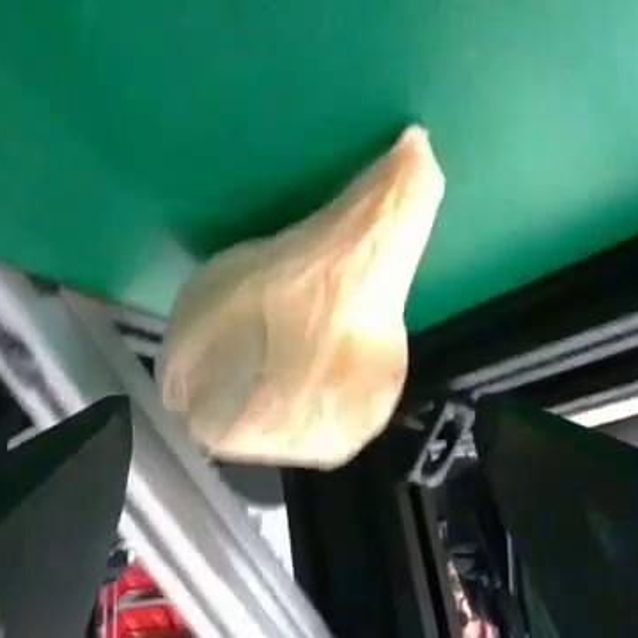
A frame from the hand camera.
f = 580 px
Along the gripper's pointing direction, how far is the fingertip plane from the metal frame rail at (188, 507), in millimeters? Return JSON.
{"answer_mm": 6}
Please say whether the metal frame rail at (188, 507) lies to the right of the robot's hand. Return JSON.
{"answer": false}
